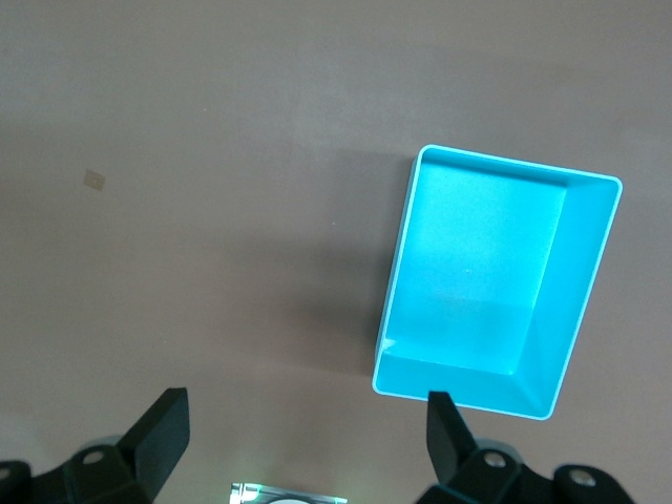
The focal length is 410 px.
The point at column 498, row 138 has a depth from the camera of 0.557m.
The estimated depth of the point at column 59, row 394 from the camera is 0.657m.
Straight-line distance, the point at column 516, row 446 to the point at column 498, row 138: 0.488m.
Seen from the camera, the point at column 605, row 431 lies at a depth of 0.645m.
The distance between the camera and the point at column 190, row 482 comes out to 0.686m.
